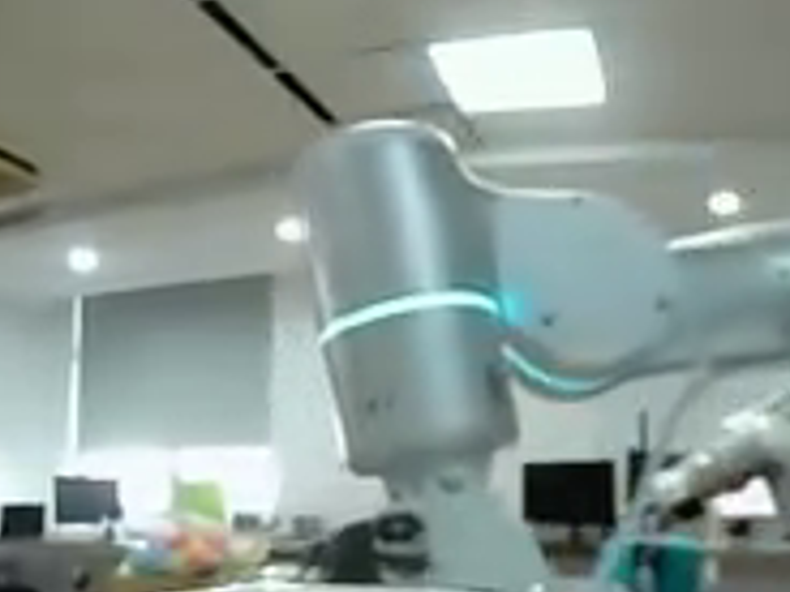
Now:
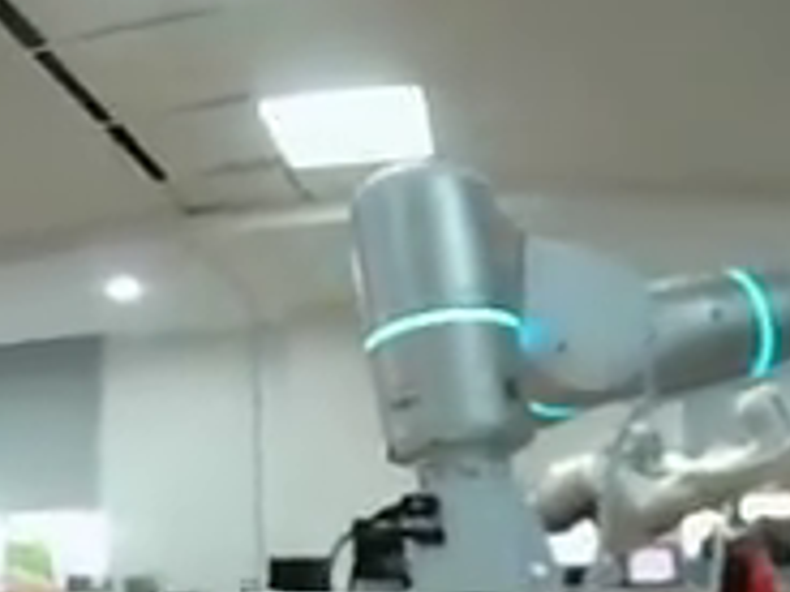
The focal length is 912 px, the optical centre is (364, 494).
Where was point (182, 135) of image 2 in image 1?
[353, 79]
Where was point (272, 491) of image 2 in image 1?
hidden
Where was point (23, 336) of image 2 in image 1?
[192, 276]
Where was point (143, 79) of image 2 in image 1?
[311, 25]
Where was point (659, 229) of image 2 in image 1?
out of view
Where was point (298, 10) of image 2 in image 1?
out of view
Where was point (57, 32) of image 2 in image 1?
out of view
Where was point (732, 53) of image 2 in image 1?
out of view
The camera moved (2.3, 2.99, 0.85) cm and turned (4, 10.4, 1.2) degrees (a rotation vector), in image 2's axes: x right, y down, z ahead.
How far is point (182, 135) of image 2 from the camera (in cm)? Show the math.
In image 1: (353, 79)
Lens distortion: too large to triangulate
Depth by eye ≈ 333.2 cm
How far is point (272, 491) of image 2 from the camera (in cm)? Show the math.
In image 1: hidden, so can't triangulate
Depth by eye ≈ 543.0 cm
